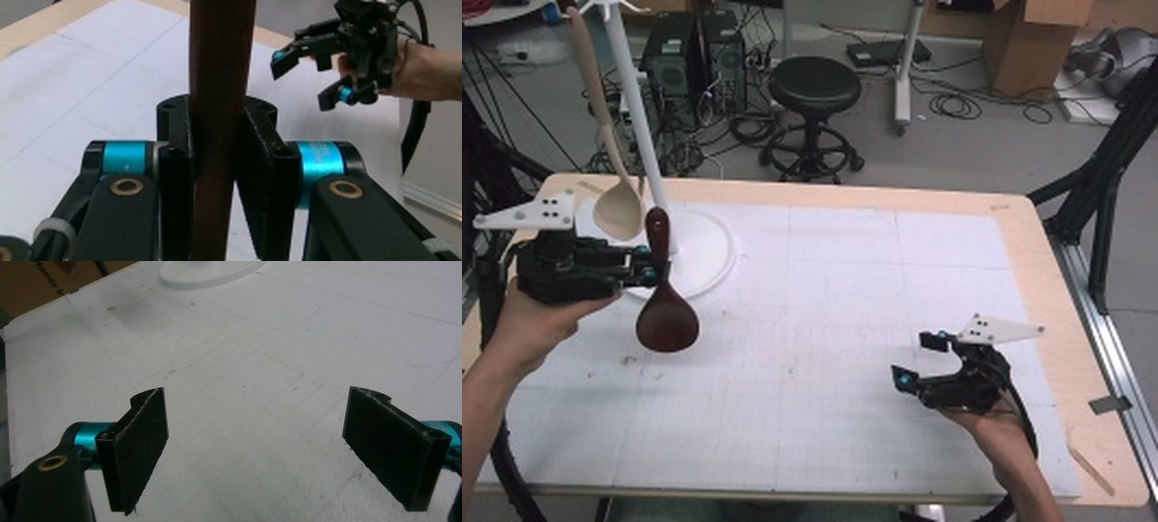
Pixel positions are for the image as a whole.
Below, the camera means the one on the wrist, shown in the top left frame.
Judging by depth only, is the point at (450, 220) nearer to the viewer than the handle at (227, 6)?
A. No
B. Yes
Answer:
A
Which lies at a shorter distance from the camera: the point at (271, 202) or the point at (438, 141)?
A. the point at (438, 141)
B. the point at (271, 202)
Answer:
B
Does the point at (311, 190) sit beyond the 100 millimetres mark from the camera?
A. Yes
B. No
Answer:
B
